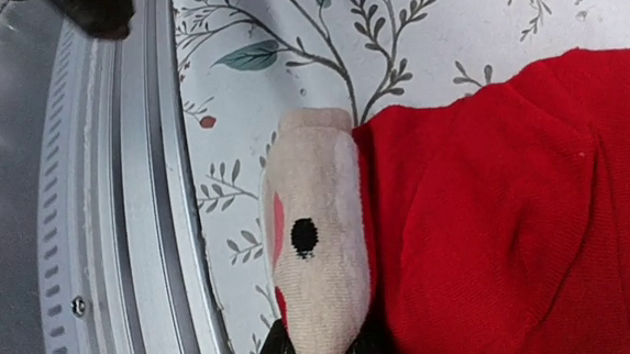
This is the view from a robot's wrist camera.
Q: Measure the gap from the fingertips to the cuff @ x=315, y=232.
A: 1.4 inches.
